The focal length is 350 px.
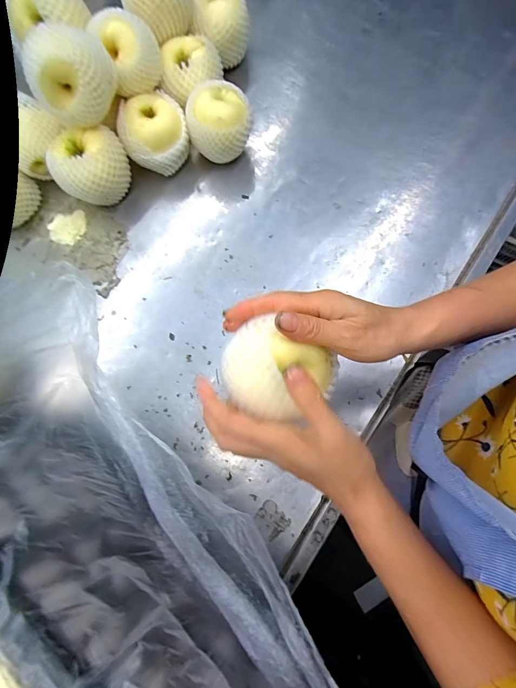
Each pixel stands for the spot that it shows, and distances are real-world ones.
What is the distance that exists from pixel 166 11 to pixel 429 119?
0.422 metres

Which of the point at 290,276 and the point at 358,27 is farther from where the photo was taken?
the point at 358,27

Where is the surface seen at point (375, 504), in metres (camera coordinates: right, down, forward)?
(0.080, 0.109, 0.237)

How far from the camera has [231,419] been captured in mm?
260

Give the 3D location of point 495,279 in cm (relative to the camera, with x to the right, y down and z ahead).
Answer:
(19.9, -5.4, 29.2)

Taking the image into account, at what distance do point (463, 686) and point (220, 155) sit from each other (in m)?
0.603

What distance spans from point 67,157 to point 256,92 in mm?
331

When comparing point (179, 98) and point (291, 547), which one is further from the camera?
point (179, 98)

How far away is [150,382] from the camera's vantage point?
0.478 meters

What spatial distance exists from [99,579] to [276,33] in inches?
31.85

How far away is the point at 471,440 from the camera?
27.6 cm

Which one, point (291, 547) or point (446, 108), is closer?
point (291, 547)

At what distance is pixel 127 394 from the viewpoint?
0.473 metres

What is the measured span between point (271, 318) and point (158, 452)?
152mm

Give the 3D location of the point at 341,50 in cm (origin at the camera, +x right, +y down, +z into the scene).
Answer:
(14.7, -51.7, 61.2)

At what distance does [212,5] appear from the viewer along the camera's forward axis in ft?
1.699

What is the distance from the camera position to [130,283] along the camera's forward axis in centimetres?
51.0

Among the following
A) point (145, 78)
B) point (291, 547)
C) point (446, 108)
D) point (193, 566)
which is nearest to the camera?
point (193, 566)

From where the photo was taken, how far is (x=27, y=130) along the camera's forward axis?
0.472 metres

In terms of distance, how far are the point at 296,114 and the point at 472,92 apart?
294mm

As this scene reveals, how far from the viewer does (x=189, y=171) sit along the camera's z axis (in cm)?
55.3

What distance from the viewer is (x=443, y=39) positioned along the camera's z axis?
617mm

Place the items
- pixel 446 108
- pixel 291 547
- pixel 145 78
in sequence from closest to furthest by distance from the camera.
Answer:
pixel 291 547, pixel 145 78, pixel 446 108
